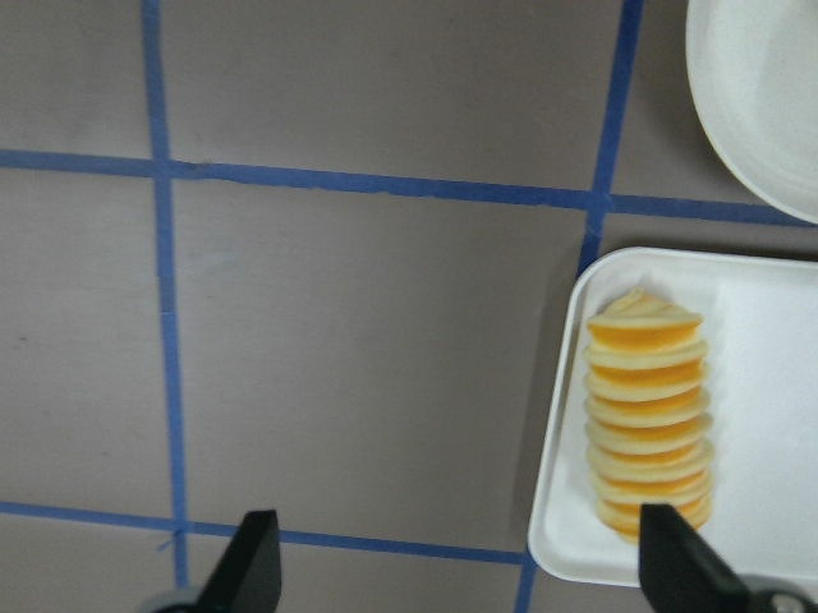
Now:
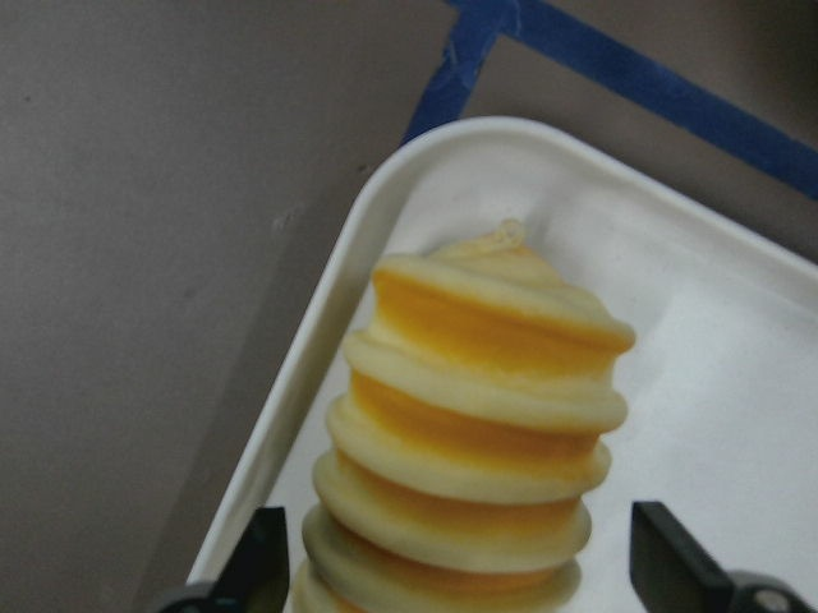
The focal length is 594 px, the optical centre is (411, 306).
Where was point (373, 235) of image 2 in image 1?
[579, 307]
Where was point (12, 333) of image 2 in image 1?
[441, 390]
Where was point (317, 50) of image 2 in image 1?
[534, 245]
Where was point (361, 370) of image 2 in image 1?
[597, 364]
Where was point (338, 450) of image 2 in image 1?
[596, 396]
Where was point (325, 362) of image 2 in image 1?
[572, 362]
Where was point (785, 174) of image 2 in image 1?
[753, 220]
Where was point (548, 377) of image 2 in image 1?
[671, 346]
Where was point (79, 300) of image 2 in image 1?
[464, 368]
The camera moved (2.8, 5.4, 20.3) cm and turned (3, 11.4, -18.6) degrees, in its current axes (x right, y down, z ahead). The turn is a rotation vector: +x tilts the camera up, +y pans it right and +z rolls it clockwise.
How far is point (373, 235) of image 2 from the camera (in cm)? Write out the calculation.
Same point in image 1: (579, 307)
Lens distortion: small
Without the rotation = (579, 307) rotated by (-3, -11.4, 18.6) degrees = (445, 370)
Shift in y = 370 − 235 = 135 px
Pixels from centre = 370 − 306 = 64 px
Depth = (focal length × move down − pixels from centre × move ahead) ÷ shift = (594 × 5.4 − 64 × 20.3) ÷ 135 = (3207.6 − 1299.2) ÷ 135 = 1908.4 ÷ 135 = 14.1 cm
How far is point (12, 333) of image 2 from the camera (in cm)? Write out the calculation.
Same point in image 1: (441, 390)
Lens distortion: small
Without the rotation = (441, 390) rotated by (-3, -11.4, 18.6) degrees = (290, 409)
Shift in x = 290 − 12 = 278 px
Pixels from centre = 290 − 411 = -121 px
Depth = (focal length × move right − pixels from centre × move ahead) ÷ shift = (594 × 2.8 − (-121) × 20.3) ÷ 278 = (1663.2 − (-2456.3)) ÷ 278 = 4119.5 ÷ 278 = 14.8 cm
